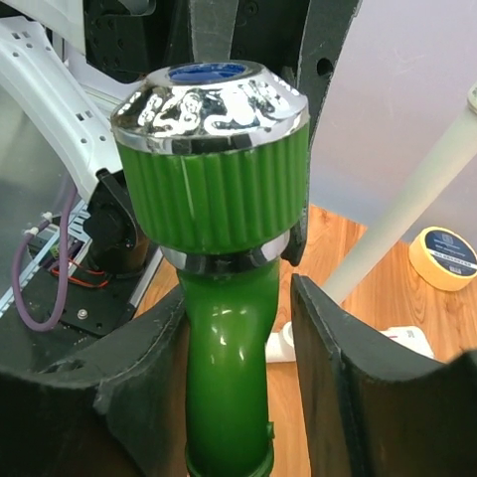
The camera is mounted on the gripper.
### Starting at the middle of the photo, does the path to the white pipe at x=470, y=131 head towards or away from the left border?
Away from.

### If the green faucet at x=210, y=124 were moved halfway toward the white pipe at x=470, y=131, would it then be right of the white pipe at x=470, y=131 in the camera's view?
No.

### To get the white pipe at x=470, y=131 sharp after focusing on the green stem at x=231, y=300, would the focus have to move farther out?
Yes.

